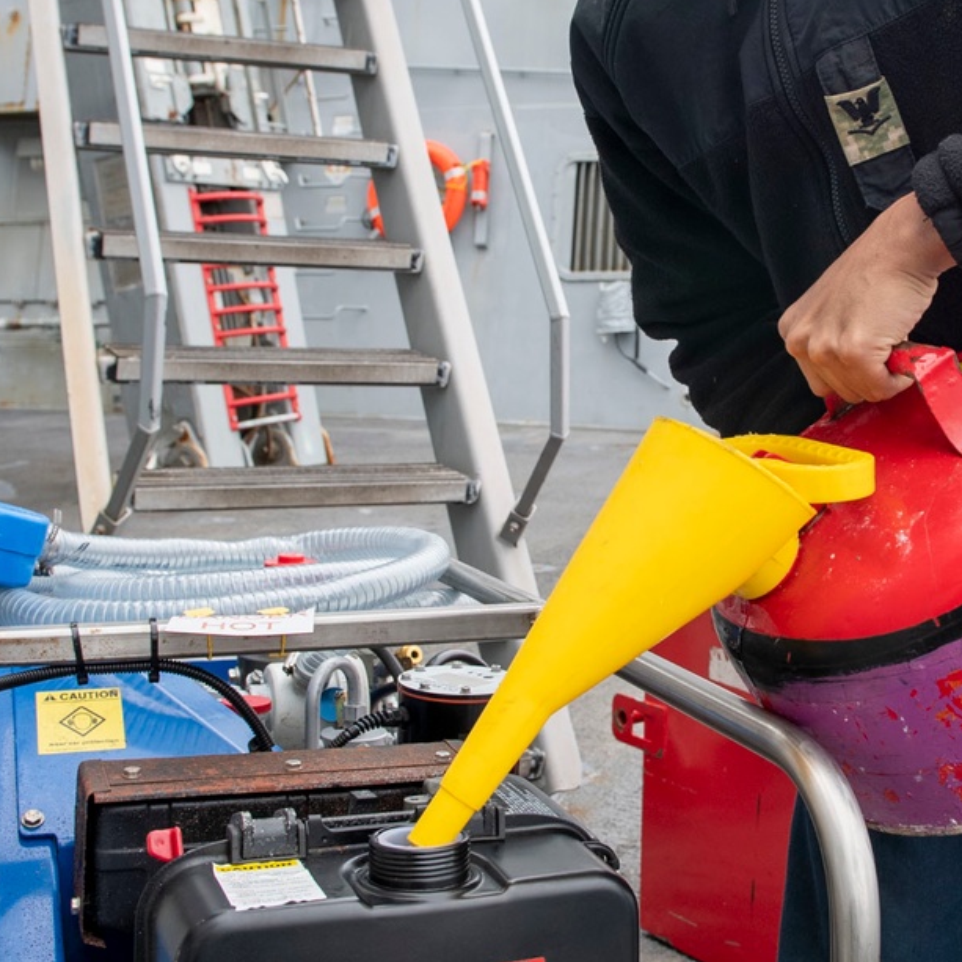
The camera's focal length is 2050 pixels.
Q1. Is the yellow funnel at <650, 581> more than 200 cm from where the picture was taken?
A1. No

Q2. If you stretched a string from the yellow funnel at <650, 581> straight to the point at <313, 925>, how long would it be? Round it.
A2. 25 cm

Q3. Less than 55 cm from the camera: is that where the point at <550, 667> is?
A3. No

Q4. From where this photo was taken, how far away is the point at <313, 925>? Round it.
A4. 106 cm

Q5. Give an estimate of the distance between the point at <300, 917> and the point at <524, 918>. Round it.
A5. 12 cm

